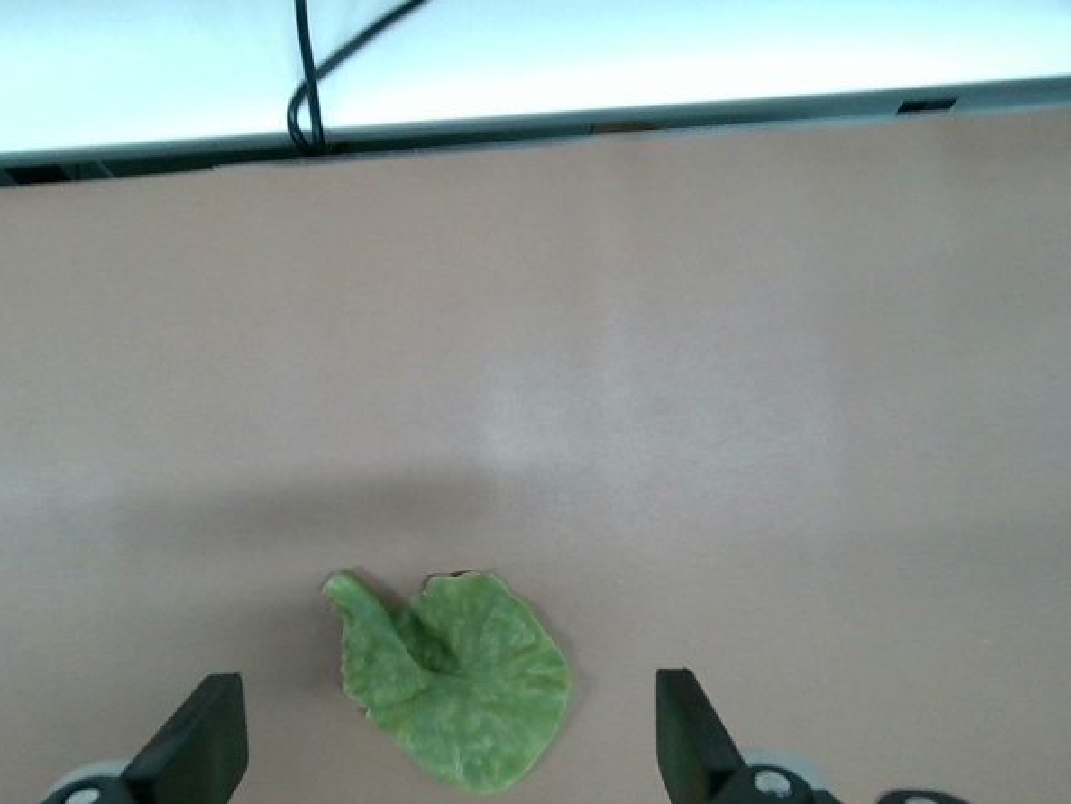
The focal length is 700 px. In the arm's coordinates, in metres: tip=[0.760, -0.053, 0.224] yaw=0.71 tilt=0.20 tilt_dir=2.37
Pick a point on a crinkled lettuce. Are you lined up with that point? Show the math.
Crinkled lettuce: pixel (460, 675)
Going straight down, the gripper lands at: (483, 570)
Offset right in the picture ≈ -0.013 m
Offset up in the picture ≈ -0.056 m
Picture right, in the arm's axes = (cos(yaw), sin(yaw)) = (cos(0.71), sin(0.71)) = (0.758, 0.652)
Picture up, in the arm's axes = (-sin(yaw), cos(yaw)) = (-0.652, 0.758)
Move = offset right · picture right + offset up · picture up = -0.013 · (0.758, 0.652) + (-0.056) · (-0.652, 0.758) = (0.027, -0.051) m
Goal = tip + move = (0.760, -0.053) + (0.027, -0.051) = (0.787, -0.104) m
Distance to move = √(0.027² + (-0.051)²) = 0.058 m
Lined up (within 0.02 m)? 0.058 ≥ 0.02, so no
